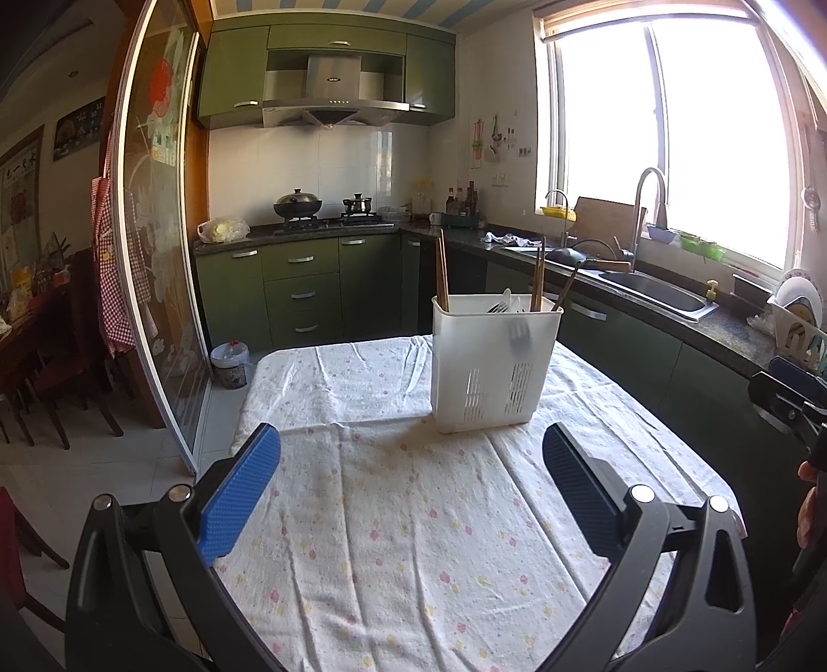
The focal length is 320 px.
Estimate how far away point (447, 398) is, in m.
0.356
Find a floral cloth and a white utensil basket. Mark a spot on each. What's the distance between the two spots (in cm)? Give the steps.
Floral cloth: pixel (397, 544), depth ≈ 24.0 cm
White utensil basket: pixel (489, 367), depth ≈ 34.2 cm
Gap across the image ≈ 18.0 cm
Depth gap = 34.2 - 24.0 = 10.2 cm
Straight-line distance = √(gap across the image² + depth gap²) = √(18.0² + 10.2²) = 20.7 cm
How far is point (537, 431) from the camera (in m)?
0.378
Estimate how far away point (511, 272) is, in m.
1.085
